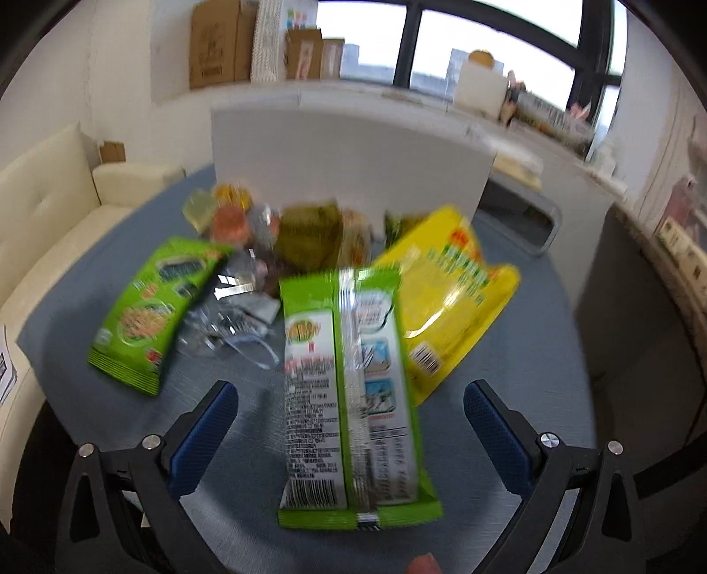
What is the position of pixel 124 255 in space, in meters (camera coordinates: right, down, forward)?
(-0.235, -0.052, 0.210)

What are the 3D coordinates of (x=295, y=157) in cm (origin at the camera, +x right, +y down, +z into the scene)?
(-5.0, -13.9, 22.6)

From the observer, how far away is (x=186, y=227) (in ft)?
0.815

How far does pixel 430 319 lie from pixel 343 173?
0.501ft

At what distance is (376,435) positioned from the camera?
11.6 cm

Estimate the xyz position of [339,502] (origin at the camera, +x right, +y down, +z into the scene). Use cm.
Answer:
(-0.4, 9.2, 10.3)

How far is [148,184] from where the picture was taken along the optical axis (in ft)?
2.131

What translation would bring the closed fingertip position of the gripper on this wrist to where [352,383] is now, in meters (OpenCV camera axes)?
(0.001, 0.002, 0.001)

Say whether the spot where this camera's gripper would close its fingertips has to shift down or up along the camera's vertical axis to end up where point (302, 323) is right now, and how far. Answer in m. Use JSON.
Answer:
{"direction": "up", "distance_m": 0.026}

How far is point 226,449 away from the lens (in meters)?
0.123

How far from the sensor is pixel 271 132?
0.211 metres

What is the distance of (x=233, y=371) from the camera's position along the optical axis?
155mm

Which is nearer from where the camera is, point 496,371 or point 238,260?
point 496,371

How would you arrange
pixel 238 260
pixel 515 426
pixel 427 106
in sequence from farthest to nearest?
1. pixel 427 106
2. pixel 238 260
3. pixel 515 426

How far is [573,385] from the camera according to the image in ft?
0.566

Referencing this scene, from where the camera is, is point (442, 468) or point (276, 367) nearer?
point (442, 468)

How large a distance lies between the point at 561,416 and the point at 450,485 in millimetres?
116

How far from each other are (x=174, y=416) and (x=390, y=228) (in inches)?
7.67

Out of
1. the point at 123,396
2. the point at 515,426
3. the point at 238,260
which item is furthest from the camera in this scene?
the point at 238,260

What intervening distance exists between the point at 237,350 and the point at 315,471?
9.4 centimetres

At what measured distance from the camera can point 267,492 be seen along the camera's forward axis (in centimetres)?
11.1

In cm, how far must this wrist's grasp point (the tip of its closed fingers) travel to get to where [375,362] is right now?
1.6

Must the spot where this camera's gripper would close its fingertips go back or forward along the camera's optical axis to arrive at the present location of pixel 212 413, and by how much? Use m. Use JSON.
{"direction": "back", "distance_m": 0.044}

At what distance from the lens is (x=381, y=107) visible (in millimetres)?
322

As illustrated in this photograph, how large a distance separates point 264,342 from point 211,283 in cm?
7.4

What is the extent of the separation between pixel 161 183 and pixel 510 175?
903 mm

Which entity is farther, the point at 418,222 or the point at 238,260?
the point at 238,260
